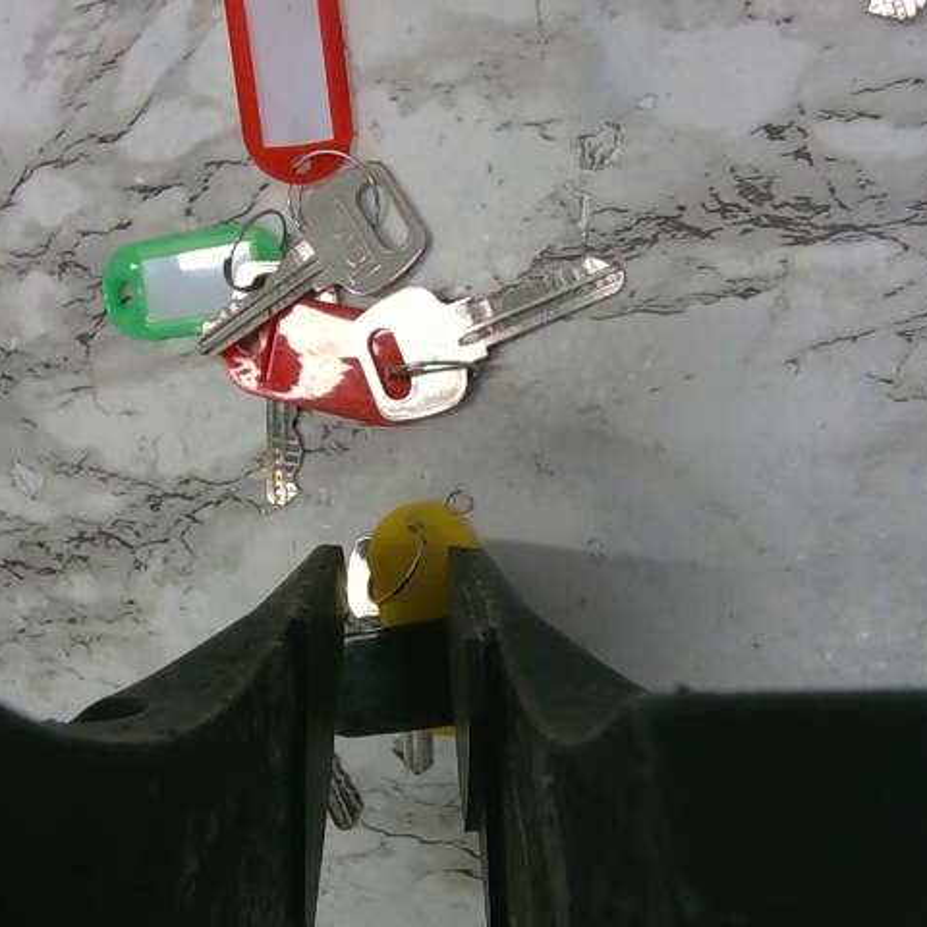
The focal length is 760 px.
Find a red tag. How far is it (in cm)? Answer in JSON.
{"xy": [286, 43], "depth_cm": 15.0}
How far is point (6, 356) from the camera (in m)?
0.20
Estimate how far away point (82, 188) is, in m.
0.18
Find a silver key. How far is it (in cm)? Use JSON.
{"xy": [342, 252], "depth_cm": 15.2}
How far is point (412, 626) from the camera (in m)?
0.15
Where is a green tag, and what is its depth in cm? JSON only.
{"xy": [163, 284], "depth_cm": 17.1}
